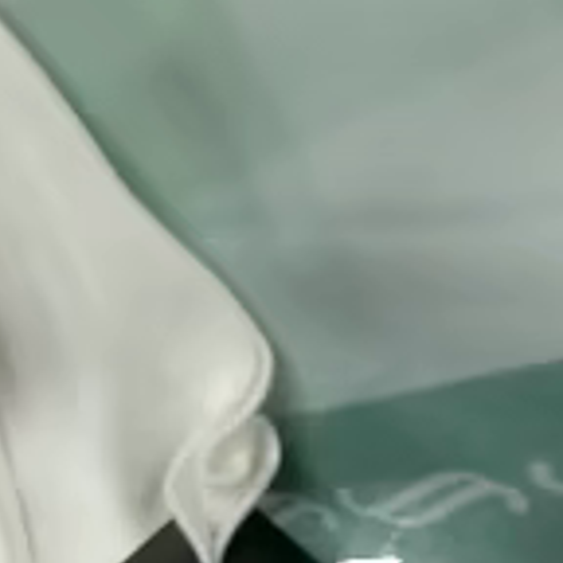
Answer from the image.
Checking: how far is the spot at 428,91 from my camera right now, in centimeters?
12.8 cm
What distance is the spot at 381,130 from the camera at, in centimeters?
13.3 cm
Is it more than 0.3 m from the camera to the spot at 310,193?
no
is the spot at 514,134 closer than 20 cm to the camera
yes
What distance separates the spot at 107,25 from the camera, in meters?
0.146 m
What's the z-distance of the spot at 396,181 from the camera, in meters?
0.136 m
